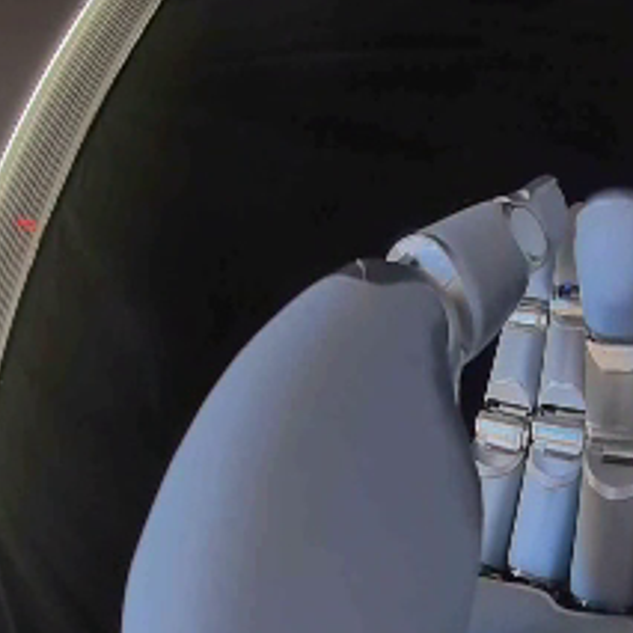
whats closer to the camera point (435, 197) or point (221, 343)
Answer in JSON. Answer: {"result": "point (435, 197)"}
Which is closer to the camera if you compare point (381, 221) and point (316, 120)? Answer in JSON. Answer: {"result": "point (381, 221)"}
Range to point (488, 31), in centimetres? Round it. Answer in JSON. Answer: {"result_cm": 65}
How far is point (316, 120) located from point (381, 221), in centimetres? Round it. Answer in JSON. Answer: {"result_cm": 25}
What distance separates point (435, 197) from point (221, 343), in centimetres? Round it. Answer in JSON. Answer: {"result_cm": 42}
In this picture, how far from the camera is point (503, 31), in centimetres? Round it. Answer in JSON. Answer: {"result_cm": 64}
